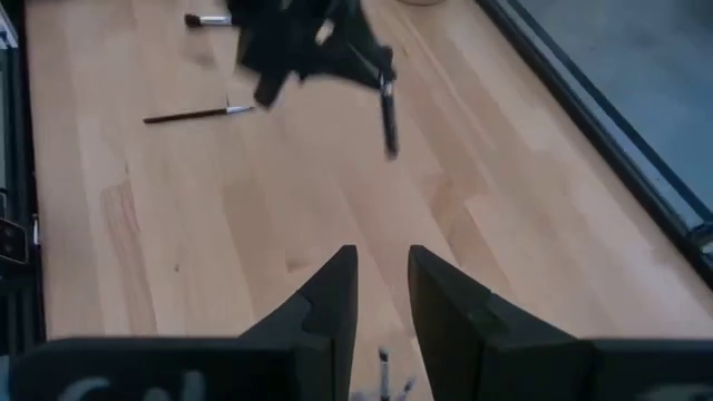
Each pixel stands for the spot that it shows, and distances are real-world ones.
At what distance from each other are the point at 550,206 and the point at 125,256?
1.681 ft

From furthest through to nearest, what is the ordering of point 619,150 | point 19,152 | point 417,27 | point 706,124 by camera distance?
point 706,124, point 417,27, point 619,150, point 19,152

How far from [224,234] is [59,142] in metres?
0.246

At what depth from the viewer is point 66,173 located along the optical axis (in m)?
0.426

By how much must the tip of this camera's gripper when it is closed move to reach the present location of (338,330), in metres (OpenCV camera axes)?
(-0.013, 0.003, -0.048)

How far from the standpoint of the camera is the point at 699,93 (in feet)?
6.732

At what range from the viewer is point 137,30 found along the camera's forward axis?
537 mm

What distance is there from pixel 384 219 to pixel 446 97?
22.5cm

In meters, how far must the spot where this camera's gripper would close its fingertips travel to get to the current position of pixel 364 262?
0.307

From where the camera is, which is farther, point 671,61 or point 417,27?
point 671,61

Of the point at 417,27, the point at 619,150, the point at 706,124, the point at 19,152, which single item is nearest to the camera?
the point at 19,152

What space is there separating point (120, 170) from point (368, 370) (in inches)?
14.44

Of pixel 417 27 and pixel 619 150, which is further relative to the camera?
pixel 417 27

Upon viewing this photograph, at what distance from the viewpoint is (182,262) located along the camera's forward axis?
0.392 meters

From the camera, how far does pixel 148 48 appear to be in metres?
0.523

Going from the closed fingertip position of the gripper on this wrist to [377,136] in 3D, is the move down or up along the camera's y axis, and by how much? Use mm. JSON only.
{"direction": "up", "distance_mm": 106}

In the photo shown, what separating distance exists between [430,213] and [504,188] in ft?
0.362

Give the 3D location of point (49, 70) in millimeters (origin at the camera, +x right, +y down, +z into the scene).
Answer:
(-416, -178, 490)

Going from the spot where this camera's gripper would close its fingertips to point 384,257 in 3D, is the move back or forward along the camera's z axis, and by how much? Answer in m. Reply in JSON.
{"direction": "forward", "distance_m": 0.307}

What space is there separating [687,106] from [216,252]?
2.632 metres

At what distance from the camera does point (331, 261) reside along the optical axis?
0.284 feet

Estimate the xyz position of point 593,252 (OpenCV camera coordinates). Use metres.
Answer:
(0.297, 0.063, 0.446)

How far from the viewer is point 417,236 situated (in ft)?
1.418

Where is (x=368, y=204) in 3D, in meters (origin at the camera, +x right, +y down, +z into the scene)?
(0.017, 0.004, 0.445)

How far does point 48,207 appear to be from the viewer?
1.330 feet

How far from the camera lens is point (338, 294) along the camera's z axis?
0.232 feet
